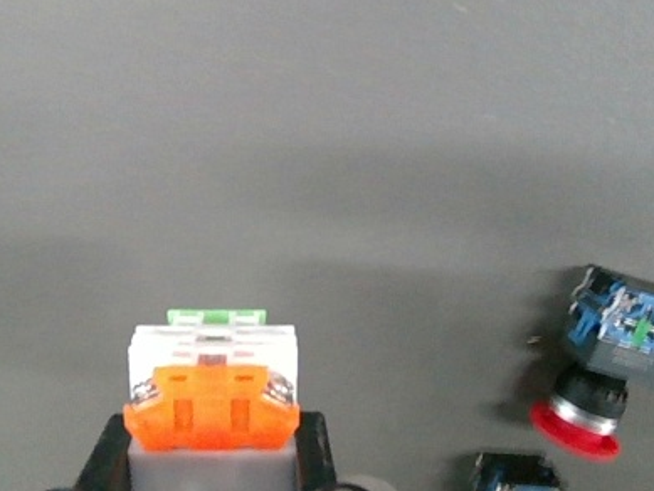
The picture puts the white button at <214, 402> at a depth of 132 mm.
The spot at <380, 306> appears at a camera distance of 297 mm.
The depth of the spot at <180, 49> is 254 mm.
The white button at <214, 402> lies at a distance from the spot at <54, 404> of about 207 mm.
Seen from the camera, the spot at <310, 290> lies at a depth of 292 mm.
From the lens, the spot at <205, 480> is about 138 mm away.
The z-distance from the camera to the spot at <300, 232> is 283 mm.
